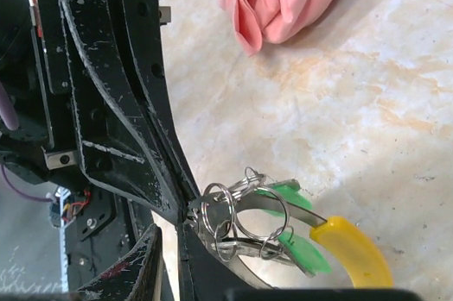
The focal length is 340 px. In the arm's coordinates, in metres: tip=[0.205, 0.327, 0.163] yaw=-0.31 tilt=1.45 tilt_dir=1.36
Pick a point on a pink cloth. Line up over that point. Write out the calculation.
Pink cloth: at (271, 7)
Where the gripper would land: (300, 293)
Gap right in the picture ≈ 0.038 m (measured in the arm's xy plane; from this camera angle, the point appears left of the landing spot)
Gap up in the picture ≈ 0.266 m
Picture right, in the arm's axes = (cos(yaw), sin(yaw)) = (cos(-0.31), sin(-0.31)) = (0.952, -0.305)
Picture up, in the arm's axes = (-sin(yaw), cos(yaw)) = (0.305, 0.952)
Move = gap right * picture right + gap up * picture up = 0.038 * (0.952, -0.305) + 0.266 * (0.305, 0.952) = (0.117, 0.242) m
Goal = tip + move = (0.205, 0.327) + (0.117, 0.242) = (0.322, 0.569) m
Distance to move = sqrt(0.117^2 + 0.242^2) = 0.269 m
Lined up before the move (within 0.02 m)? 0.269 >= 0.02, so no
